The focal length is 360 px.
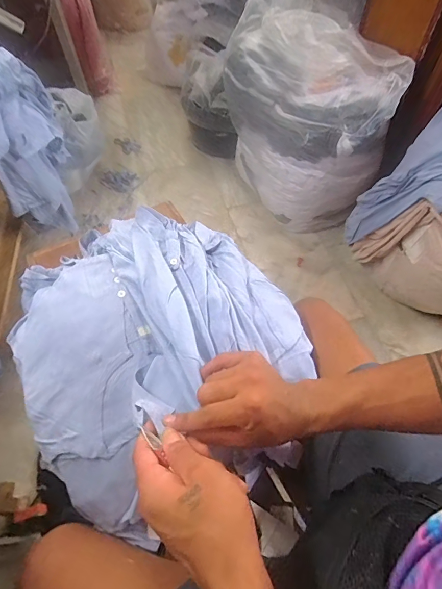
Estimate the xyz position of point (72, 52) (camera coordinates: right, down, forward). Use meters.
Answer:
(-0.630, -1.030, 1.493)

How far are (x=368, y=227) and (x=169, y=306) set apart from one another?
2.718 feet

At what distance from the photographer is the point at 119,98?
1.78 metres

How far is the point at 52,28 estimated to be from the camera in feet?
4.53

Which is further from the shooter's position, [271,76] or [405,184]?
[271,76]

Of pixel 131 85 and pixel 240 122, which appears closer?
pixel 240 122

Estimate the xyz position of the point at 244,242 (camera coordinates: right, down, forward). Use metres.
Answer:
(0.091, -0.198, 1.354)

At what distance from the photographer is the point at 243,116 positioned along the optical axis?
3.902ft

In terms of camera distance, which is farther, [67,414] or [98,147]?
[98,147]

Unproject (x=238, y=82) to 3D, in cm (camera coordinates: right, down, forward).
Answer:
(5.5, -68.2, 111.5)

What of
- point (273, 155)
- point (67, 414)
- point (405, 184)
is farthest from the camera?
point (273, 155)

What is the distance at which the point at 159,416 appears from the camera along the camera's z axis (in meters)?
0.39

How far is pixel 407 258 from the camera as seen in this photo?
102.9cm

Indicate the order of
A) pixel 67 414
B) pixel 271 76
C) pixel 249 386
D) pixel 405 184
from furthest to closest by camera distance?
pixel 271 76
pixel 405 184
pixel 67 414
pixel 249 386

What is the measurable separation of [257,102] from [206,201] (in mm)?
442

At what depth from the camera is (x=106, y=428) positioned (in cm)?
49.3

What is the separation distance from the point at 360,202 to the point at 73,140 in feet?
3.35

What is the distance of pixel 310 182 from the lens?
1.16 m

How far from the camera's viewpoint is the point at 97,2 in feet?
6.74

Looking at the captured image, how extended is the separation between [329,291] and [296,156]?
1.510 ft

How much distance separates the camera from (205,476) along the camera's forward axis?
1.008 feet

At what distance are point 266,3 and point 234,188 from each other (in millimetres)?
641

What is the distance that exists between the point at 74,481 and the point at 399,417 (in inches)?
16.08
